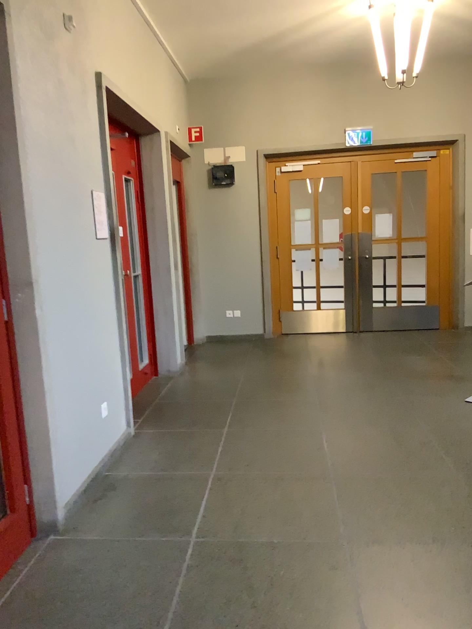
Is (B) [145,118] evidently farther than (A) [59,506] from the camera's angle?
Yes

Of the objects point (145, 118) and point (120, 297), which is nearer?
point (120, 297)

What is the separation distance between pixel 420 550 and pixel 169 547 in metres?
1.10

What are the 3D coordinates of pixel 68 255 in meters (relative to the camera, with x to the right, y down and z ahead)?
(-0.90, -0.28, 2.83)

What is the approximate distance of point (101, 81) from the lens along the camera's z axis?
349cm

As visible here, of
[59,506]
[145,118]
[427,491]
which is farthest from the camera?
[145,118]

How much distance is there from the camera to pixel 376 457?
10.5ft

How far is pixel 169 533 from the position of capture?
2463 mm

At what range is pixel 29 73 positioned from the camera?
2436 mm

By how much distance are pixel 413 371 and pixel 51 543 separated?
3573 mm

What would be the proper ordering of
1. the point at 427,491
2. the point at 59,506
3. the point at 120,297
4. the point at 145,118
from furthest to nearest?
the point at 145,118 → the point at 120,297 → the point at 427,491 → the point at 59,506

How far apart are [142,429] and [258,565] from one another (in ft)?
5.84

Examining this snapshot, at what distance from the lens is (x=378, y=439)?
344 cm

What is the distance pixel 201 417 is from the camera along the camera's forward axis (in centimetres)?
399

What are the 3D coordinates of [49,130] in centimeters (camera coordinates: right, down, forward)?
(-93, -89, 263)

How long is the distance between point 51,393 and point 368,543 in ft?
5.30

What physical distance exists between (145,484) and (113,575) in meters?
0.81

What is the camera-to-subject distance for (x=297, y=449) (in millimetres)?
3348

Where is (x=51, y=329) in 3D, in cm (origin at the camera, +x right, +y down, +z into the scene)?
(-90, 11, 256)

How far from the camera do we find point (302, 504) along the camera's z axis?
8.82ft

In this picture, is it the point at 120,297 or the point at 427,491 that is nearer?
the point at 427,491

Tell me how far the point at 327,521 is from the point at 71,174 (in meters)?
2.25

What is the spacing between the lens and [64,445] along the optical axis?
2.65 m
